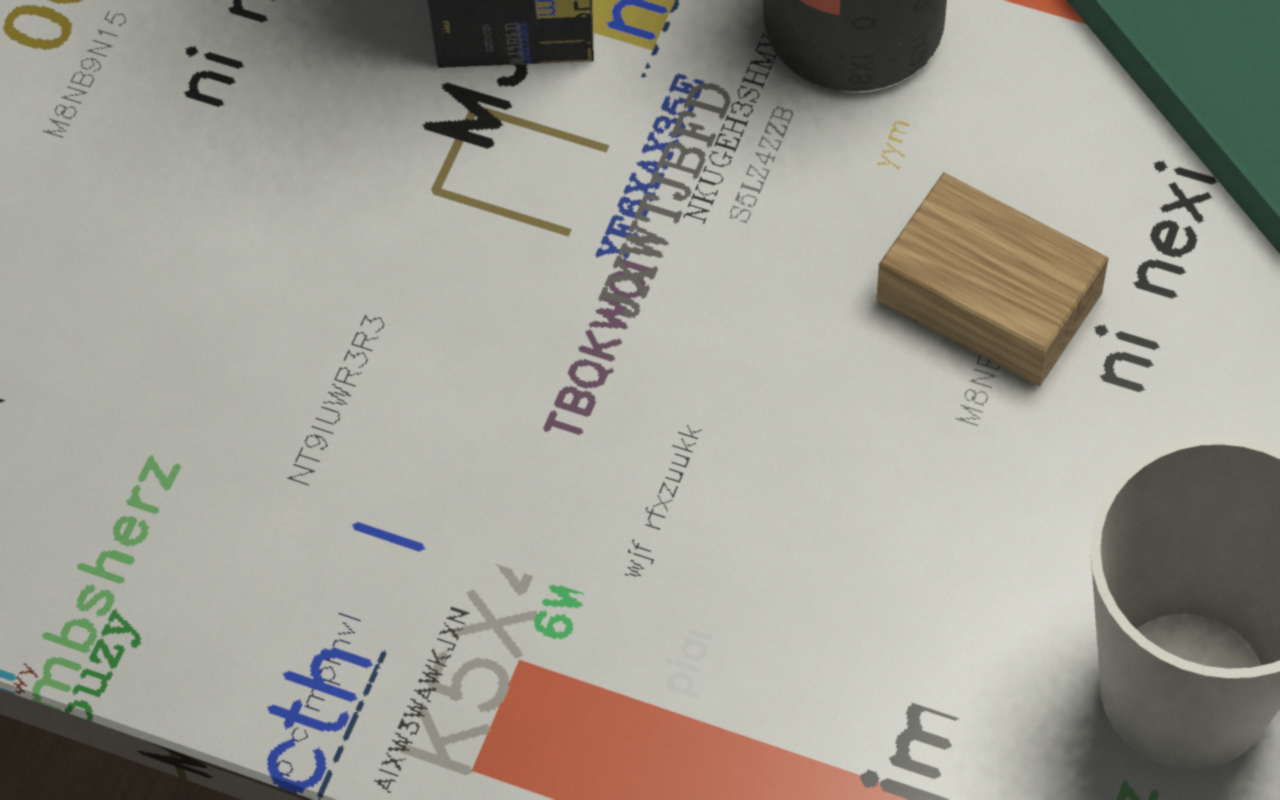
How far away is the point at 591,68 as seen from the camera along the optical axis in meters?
1.206

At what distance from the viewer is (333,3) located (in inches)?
48.18

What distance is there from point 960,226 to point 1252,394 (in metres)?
0.115

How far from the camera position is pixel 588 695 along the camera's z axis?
109.0cm

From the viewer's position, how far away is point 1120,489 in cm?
100.6

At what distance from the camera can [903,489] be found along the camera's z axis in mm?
1122

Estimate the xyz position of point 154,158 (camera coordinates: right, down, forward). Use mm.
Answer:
(-175, -87, 1194)

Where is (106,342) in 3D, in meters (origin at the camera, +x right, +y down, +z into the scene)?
(-0.186, -0.020, 1.159)

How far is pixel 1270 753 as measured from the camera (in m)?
1.072

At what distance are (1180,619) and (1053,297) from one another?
11.8 cm

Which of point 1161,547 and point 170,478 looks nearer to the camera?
point 1161,547

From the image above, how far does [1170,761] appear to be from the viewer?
3.498ft

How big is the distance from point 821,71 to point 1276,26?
16.8 cm

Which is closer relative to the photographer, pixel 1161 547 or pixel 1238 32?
pixel 1161 547

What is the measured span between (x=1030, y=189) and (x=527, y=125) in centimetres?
18.2

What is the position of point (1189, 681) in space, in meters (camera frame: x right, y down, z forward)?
(0.163, 0.084, 0.986)

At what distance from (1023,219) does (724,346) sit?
11.2cm

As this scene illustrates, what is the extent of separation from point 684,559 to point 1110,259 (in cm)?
18.8

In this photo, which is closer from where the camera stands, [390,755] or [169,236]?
[390,755]

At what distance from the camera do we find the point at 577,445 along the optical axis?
113.4cm

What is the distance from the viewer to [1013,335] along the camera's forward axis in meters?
1.119
